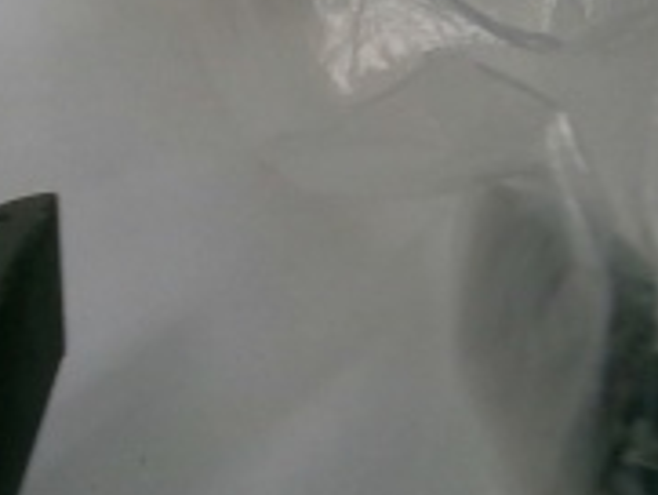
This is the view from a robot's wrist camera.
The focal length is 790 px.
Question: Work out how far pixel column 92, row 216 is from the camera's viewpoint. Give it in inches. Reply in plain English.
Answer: From the viewpoint of this photo, pixel column 92, row 216 is 6.0 in away.

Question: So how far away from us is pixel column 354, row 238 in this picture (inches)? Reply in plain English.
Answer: Seen from the camera, pixel column 354, row 238 lies at a depth of 6.7 in.

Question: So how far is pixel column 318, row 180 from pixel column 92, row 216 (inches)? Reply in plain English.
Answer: The distance of pixel column 318, row 180 from pixel column 92, row 216 is about 2.0 in.

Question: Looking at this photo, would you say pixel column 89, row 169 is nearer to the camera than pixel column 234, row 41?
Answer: yes

